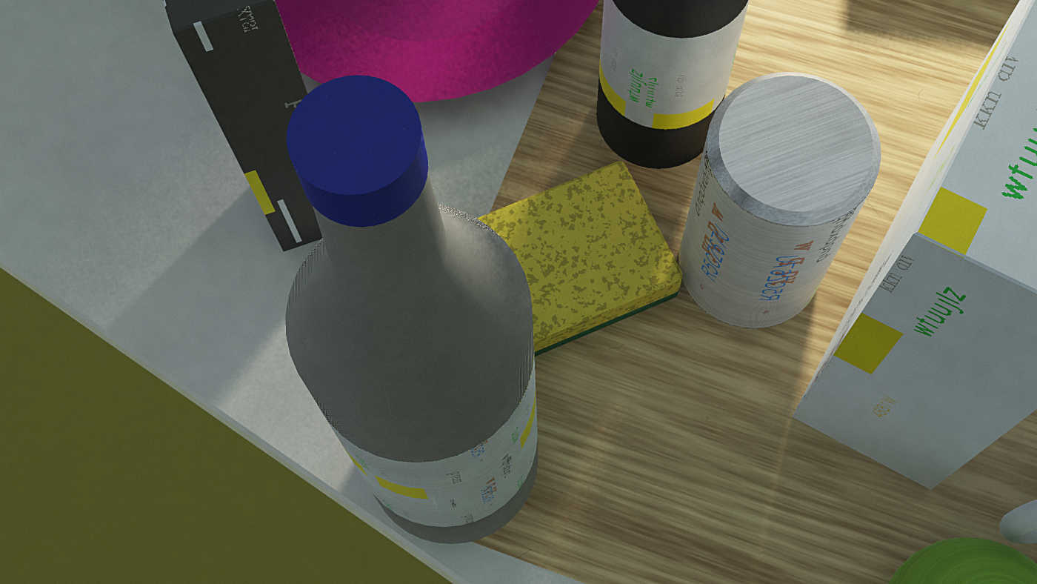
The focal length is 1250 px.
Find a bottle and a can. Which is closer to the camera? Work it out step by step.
Bottle: at (409, 321), depth ~ 33.8 cm
Can: at (775, 196), depth ~ 46.7 cm
Compare the depths: 33.8 < 46.7
Answer: bottle
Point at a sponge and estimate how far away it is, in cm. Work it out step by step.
Location: (587, 254)
Opposite edges: (554, 186), (612, 323)
Size in the image = sqrt((612 - 554)**2 + (323 - 186)**2) = 149 px
Actual size ~ 6.8 cm
Distance = focal length * actual size / size in the image = 1250 * 6.8 / 149 = 57.0 cm
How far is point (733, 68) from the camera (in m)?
0.63
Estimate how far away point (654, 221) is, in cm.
57.3
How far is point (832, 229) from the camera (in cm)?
47.7
